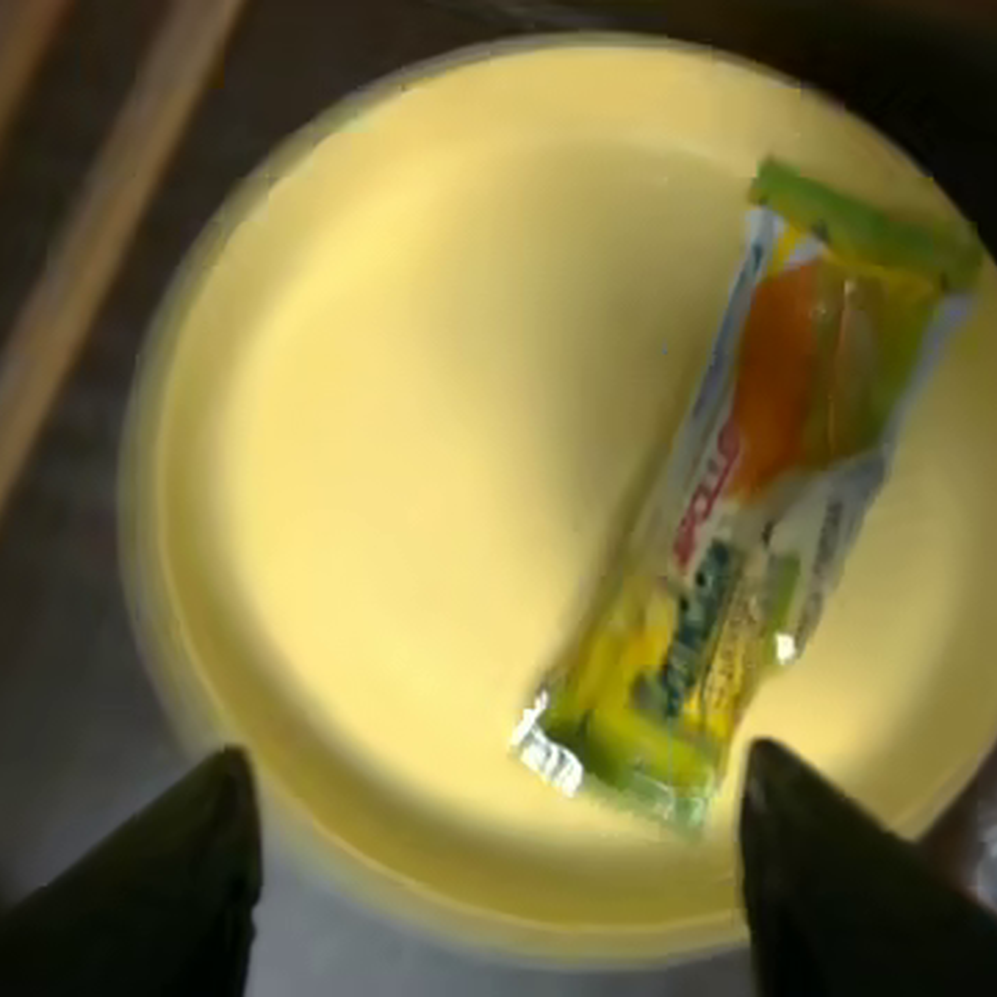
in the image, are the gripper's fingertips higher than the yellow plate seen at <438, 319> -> No.
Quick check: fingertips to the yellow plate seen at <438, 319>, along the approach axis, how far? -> That'd be 13.8 cm.
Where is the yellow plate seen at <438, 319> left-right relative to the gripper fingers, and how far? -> Roughly 1.1 cm left.
